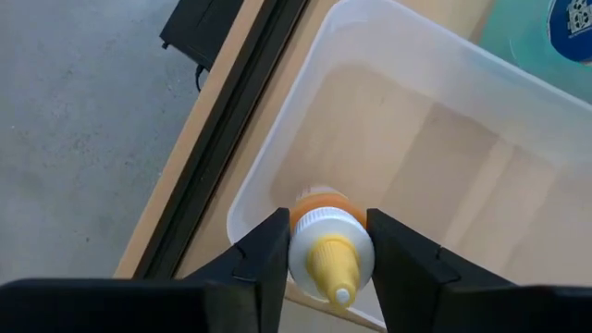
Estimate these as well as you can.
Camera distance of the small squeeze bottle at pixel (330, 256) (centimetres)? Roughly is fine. 8 cm
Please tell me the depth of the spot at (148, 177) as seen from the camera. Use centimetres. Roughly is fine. 105 cm
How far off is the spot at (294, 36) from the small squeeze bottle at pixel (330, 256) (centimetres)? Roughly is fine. 15 cm
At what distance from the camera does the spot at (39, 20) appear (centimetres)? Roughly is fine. 103 cm
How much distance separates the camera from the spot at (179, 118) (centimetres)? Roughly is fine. 103 cm
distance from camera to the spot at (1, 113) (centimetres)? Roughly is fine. 105 cm
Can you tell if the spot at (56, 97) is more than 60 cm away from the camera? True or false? True
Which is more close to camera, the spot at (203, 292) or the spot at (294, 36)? The spot at (203, 292)
